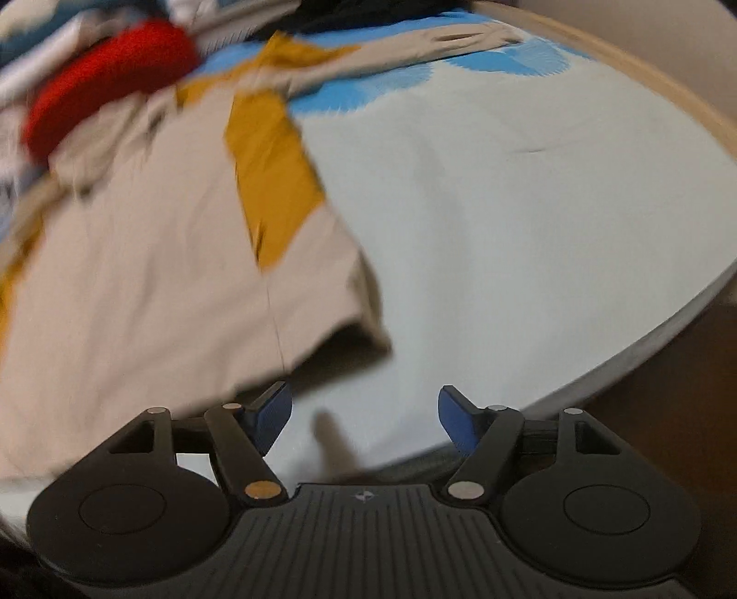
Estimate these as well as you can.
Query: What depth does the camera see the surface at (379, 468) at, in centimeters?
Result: The depth is 17.9 cm.
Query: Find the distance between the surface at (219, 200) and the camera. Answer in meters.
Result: The camera is 0.324 m from the surface at (219, 200).
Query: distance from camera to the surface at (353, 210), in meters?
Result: I'd estimate 0.293 m.
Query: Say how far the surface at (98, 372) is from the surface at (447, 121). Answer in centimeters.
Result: It comes to 44.5 cm.
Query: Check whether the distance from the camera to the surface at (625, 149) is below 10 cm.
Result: no
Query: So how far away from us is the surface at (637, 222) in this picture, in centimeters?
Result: Around 23.3 cm.
